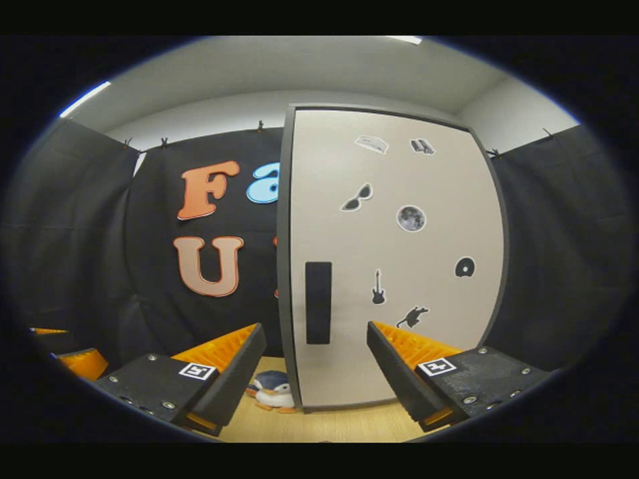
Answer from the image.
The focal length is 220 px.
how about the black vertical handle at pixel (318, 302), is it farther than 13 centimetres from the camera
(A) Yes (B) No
(A) Yes
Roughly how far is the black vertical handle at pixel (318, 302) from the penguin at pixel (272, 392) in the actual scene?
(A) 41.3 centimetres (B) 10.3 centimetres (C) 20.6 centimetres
(A) 41.3 centimetres
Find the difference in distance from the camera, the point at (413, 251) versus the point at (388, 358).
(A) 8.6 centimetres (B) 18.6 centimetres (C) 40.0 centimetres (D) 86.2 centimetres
(B) 18.6 centimetres
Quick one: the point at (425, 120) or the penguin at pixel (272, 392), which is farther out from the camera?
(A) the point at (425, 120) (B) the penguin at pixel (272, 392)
(B) the penguin at pixel (272, 392)
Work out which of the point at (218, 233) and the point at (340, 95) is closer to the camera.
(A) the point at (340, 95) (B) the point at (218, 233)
(B) the point at (218, 233)
